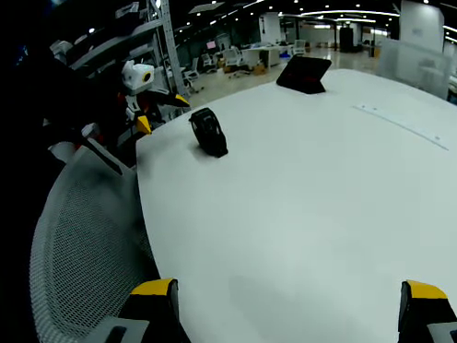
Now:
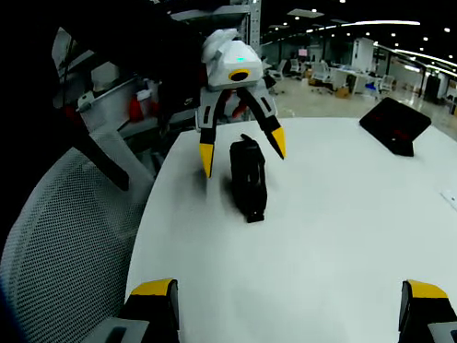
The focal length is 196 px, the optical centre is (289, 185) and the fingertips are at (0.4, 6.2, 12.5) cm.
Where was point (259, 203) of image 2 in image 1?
[222, 144]
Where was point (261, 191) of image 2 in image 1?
[221, 136]
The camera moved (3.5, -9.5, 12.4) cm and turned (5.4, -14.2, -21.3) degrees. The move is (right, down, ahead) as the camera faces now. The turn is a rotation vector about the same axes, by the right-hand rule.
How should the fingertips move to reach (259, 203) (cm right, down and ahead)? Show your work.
Same point in image 1: (222, 144)
Lens distortion: too large to triangulate
Estimated depth ≈ 26.5 cm
Right of the camera = (x − centre x) × depth ÷ focal length = (259 − 289) × 26.5 ÷ 196 = -4.1 cm
Down from the camera = (y − centre y) × depth ÷ focal length = (203 − 185) × 26.5 ÷ 196 = 2.4 cm
From the fingertips = (right, down, depth) − fingertips = (-4.1, 2.4, 26.5) − (0.4, 6.2, 12.5) = (-4.5, -3.8, 14.0) cm
Between the fingers? no
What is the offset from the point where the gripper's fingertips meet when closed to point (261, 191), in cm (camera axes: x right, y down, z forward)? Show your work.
Same point in image 1: (221, 136)
Lens distortion: too large to triangulate
Estimated depth ≈ 26.4 cm
Right of the camera = (x − centre x) × depth ÷ focal length = (261 − 289) × 26.4 ÷ 196 = -3.8 cm
Down from the camera = (y − centre y) × depth ÷ focal length = (191 − 185) × 26.4 ÷ 196 = 0.8 cm
From the fingertips = (right, down, depth) − fingertips = (-3.8, 0.8, 26.4) − (0.4, 6.2, 12.5) = (-4.2, -5.4, 13.9) cm
Between the fingers? no
